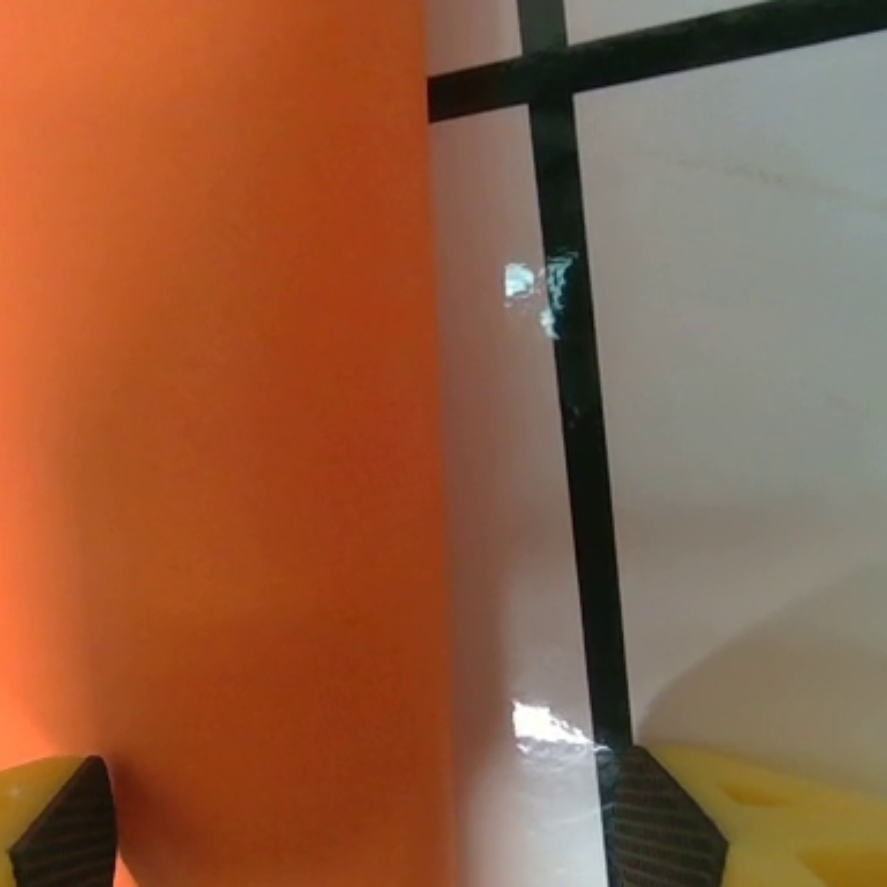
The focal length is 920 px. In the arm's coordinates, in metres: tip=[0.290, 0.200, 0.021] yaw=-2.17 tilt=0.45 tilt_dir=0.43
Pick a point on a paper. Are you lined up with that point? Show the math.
Paper: at (139, 430)
Where the gripper would land: (378, 777)
Gap right in the picture ≈ -0.025 m
Gap up in the picture ≈ 0.036 m
Picture right, in the arm's axes = (cos(yaw), sin(yaw)) = (cos(-2.17), sin(-2.17)) = (-0.564, -0.826)
Picture up, in the arm's axes = (-sin(yaw), cos(yaw)) = (0.826, -0.564)
Move = gap right × picture right + gap up × picture up = -0.025 × (-0.564, -0.826) + 0.036 × (0.826, -0.564) = (0.044, 0.000) m
Target = tip + move = (0.290, 0.200) + (0.044, 0.000) = (0.334, 0.200) m
Distance to move = √(0.044² + 0.000²) = 0.044 m
Lined up (within 0.02 m)? 0.044 ≥ 0.02, so no
